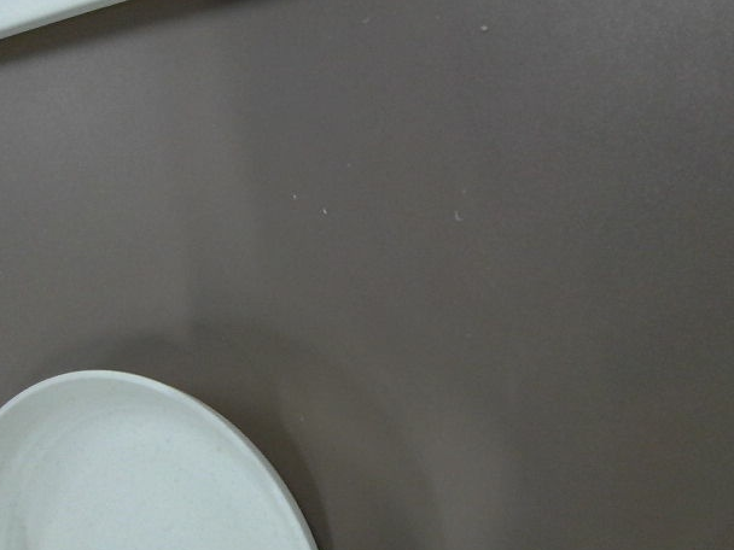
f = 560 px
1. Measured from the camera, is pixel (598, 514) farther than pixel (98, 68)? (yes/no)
no
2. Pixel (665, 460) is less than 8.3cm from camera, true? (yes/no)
no
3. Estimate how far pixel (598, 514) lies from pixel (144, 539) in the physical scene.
~18.3cm
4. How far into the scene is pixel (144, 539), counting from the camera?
~23.8cm
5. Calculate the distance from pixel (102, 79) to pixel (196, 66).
~5.0cm
